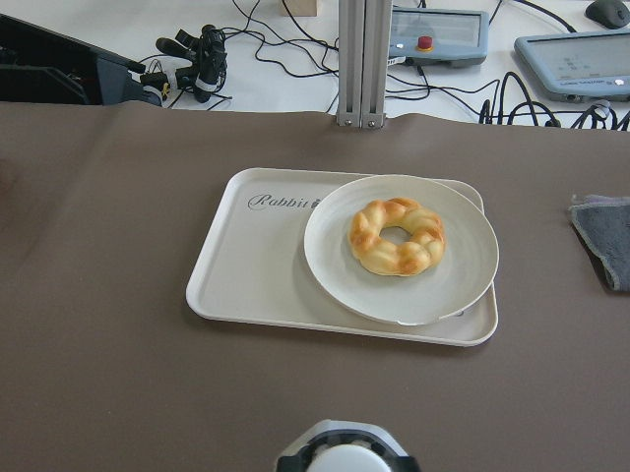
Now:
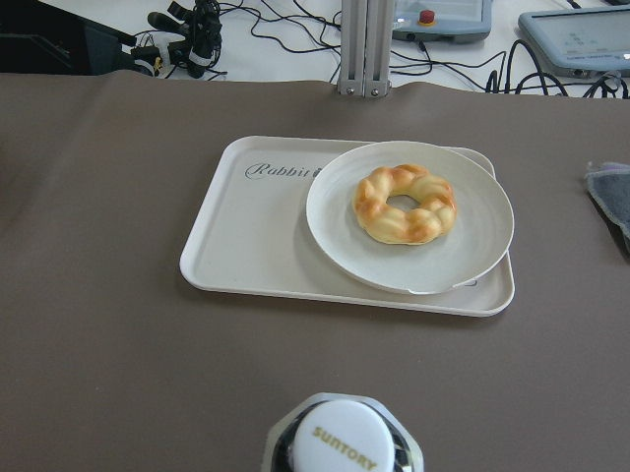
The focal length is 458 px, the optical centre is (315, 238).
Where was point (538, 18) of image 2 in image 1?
[534, 42]
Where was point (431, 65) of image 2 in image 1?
[429, 90]
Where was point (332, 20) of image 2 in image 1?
[333, 44]
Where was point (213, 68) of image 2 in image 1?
[218, 92]
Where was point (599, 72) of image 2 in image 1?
[592, 97]
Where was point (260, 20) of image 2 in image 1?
[264, 44]
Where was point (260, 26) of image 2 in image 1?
[264, 50]
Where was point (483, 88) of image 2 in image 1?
[478, 113]
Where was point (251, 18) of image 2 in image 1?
[255, 42]
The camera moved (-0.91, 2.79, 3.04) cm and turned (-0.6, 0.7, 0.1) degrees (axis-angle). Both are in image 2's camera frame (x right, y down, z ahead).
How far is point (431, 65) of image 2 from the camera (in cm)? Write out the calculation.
Same point in image 1: (429, 90)
Lens distortion: small
Without the rotation = (429, 90) rotated by (0.6, -0.7, -0.1) degrees = (423, 85)
Disparity in y = 85 - 65 = 20 px
Pixels from centre = 85 - 238 = -153 px
Depth = (focal length · move down - pixels from centre · move ahead) / disparity = (458 · 2.79 - (-153) · 3.04) / 20 = (1277.82 - (-465.12)) / 20 = 1742.94 / 20 = 87.1 cm
